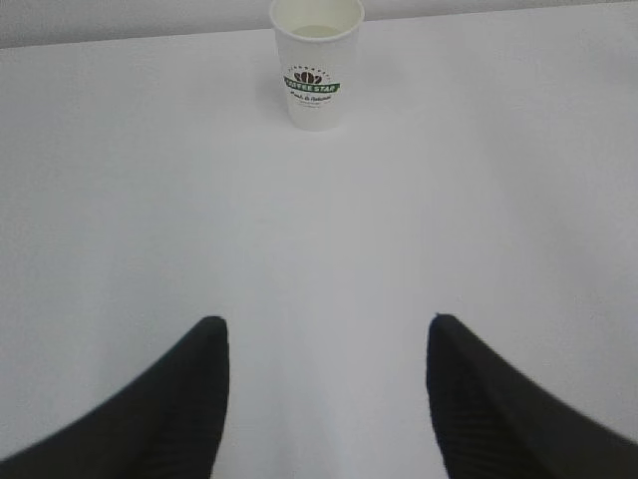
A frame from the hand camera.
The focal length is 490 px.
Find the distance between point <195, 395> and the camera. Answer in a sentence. The camera's distance to point <195, 395> comes out to 3.7 inches.
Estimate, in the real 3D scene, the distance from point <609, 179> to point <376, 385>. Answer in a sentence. From point <609, 179> to point <376, 385> it is 12.1 inches.
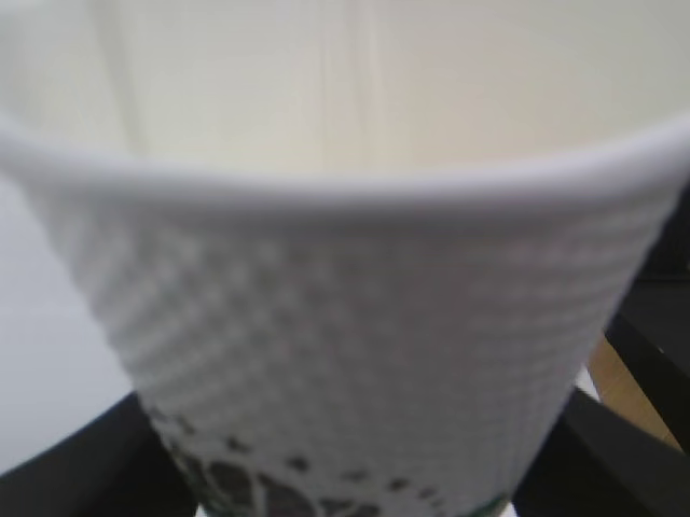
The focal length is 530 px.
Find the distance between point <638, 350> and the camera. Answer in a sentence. The camera's distance to point <638, 350> comes out to 13.1 inches.
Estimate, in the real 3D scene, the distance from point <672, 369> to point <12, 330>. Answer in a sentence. From point <672, 369> to point <12, 330> it is 16.4 inches.
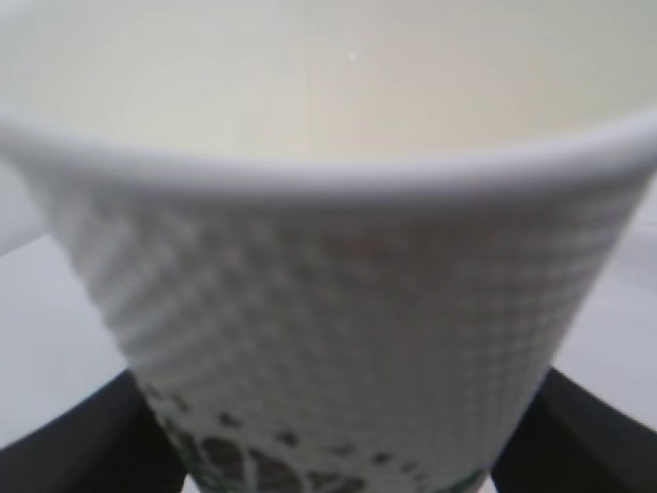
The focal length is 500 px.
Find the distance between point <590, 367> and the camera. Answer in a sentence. The camera's distance to point <590, 367> comes out to 13.7 inches.
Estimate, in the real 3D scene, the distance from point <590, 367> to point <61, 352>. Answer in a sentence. From point <590, 367> to point <61, 352> it is 14.7 inches.
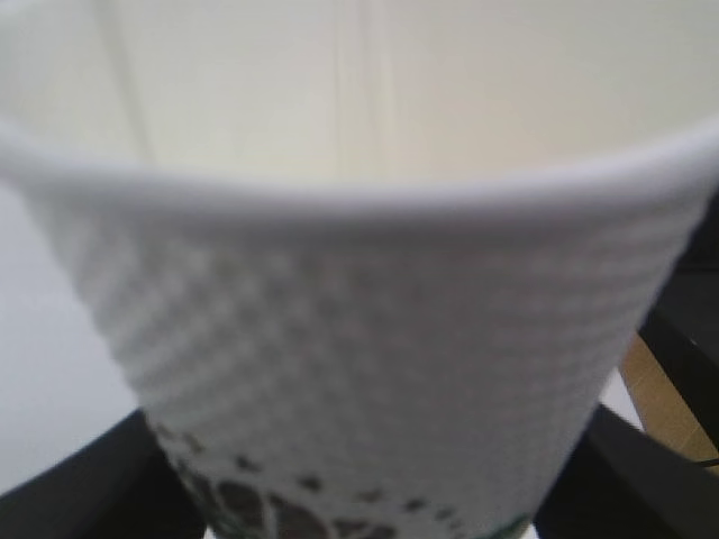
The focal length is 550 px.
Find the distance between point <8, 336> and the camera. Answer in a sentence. The camera's distance to point <8, 336> comes out to 13.5 inches.
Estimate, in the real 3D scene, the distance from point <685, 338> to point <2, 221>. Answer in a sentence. From point <685, 338> to point <2, 221> it is 19.7 inches.
